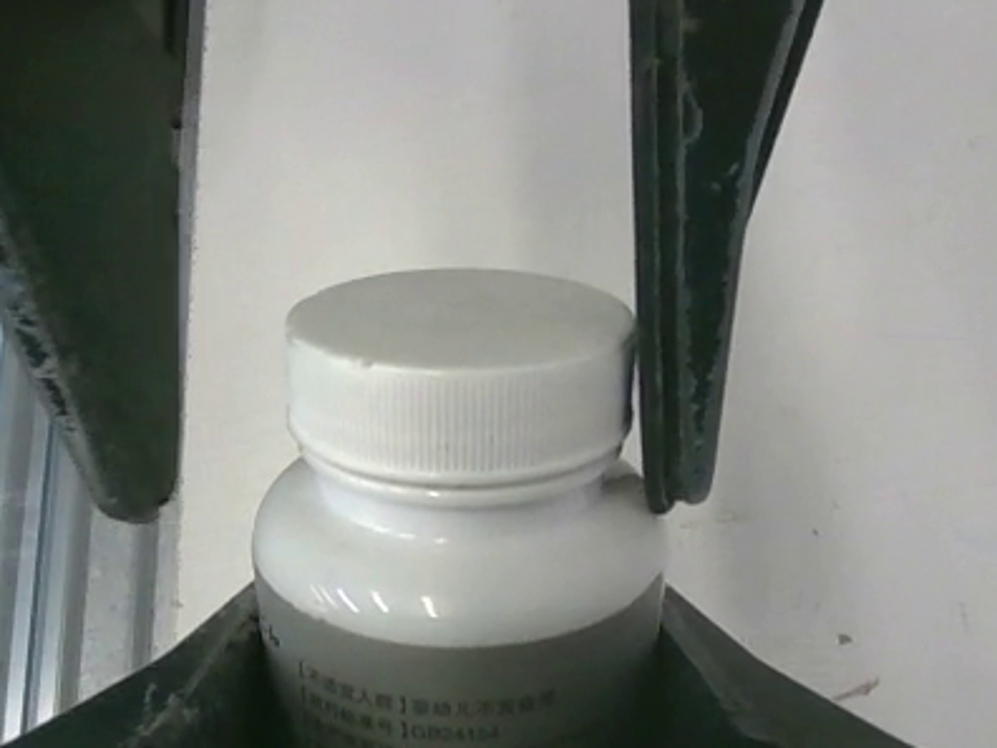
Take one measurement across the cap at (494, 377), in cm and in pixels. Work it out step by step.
Actual span: about 3.6 cm
Edge pixels: (288, 377), (630, 377)
Span in the image = 630 - 288 = 342 px
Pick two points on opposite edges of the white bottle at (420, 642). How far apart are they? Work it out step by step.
Actual span: about 4.4 cm
Edge pixels: (268, 642), (653, 642)
Span in the image = 653 - 268 = 385 px
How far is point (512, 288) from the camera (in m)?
0.12
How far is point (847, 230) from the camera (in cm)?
34.7
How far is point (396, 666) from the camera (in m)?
0.10
